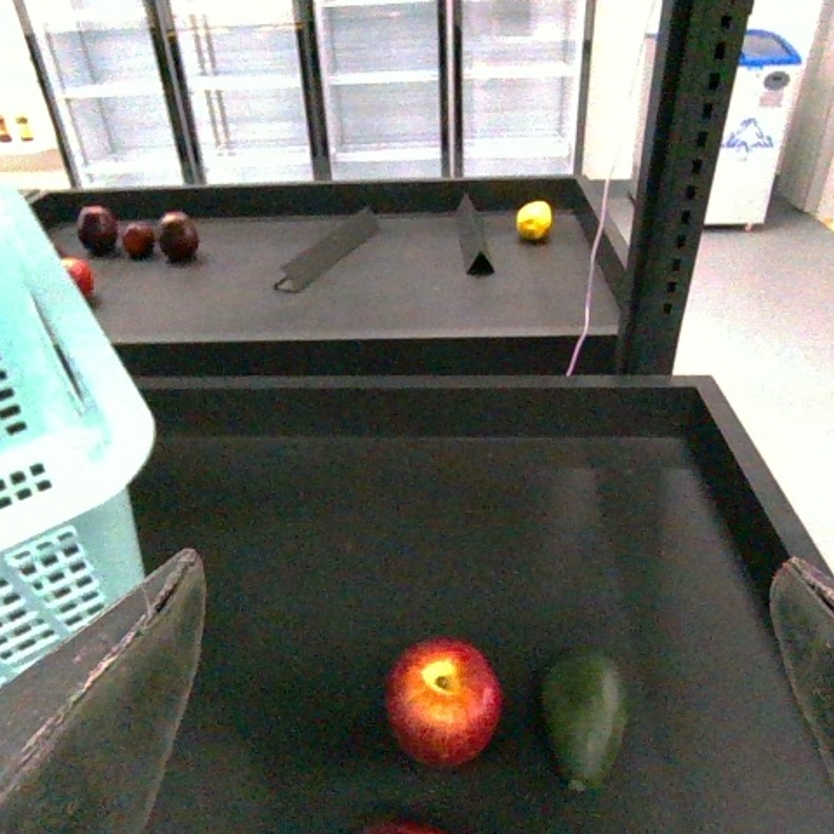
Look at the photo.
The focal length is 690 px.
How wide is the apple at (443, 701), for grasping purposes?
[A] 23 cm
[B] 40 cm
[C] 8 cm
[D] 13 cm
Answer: [C] 8 cm
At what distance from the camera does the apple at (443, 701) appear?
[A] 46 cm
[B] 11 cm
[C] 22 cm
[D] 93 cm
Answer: [A] 46 cm
